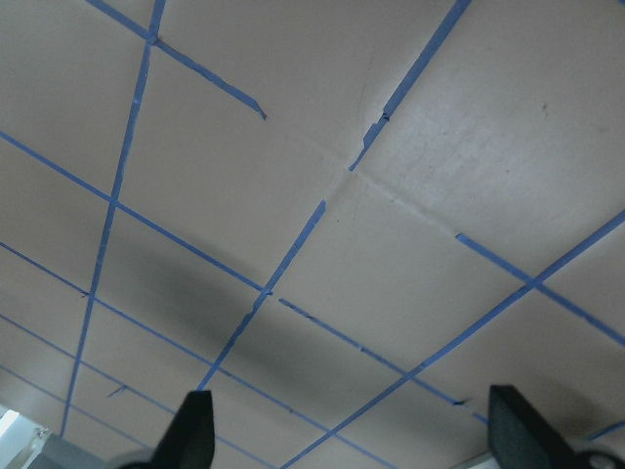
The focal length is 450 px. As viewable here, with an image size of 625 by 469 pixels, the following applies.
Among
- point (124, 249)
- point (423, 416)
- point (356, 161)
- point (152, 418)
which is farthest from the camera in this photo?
point (152, 418)

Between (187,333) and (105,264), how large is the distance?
170 mm

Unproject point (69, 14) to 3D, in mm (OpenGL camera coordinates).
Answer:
(-248, 225, -458)

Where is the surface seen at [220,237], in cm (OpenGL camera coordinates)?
(-12.3, -0.2, -59.6)

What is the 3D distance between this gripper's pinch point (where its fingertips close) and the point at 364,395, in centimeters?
59.5

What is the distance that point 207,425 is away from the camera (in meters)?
0.14

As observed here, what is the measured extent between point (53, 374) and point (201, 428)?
1037 millimetres

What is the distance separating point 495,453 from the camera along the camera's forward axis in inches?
5.61

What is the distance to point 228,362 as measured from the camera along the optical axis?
2.522 feet

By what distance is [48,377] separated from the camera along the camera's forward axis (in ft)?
3.29

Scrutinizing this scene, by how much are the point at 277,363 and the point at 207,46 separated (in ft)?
1.61

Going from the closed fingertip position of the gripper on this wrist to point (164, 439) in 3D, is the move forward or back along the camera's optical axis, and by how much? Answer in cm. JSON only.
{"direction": "back", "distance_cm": 4.4}

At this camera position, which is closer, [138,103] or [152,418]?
[138,103]

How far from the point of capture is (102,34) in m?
0.46

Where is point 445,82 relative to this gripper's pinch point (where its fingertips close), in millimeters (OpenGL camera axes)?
(105, 194, -242)

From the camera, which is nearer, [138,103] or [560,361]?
[138,103]

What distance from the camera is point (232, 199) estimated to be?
550 millimetres

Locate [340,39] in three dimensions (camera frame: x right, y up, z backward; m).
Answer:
(0.024, 0.175, -0.405)

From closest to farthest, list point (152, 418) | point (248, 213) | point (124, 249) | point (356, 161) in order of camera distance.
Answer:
point (356, 161)
point (248, 213)
point (124, 249)
point (152, 418)

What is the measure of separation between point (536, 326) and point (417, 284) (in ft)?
0.49

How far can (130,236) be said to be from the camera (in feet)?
2.11

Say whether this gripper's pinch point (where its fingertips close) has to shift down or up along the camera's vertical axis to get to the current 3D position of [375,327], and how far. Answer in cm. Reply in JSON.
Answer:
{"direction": "down", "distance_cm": 6.7}

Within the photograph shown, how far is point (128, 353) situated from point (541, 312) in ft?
2.30

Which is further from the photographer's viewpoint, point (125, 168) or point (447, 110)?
point (125, 168)

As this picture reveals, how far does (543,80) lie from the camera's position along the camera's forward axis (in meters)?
0.38

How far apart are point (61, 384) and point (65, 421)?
19.3 cm

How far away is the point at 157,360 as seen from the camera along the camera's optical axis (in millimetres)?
829
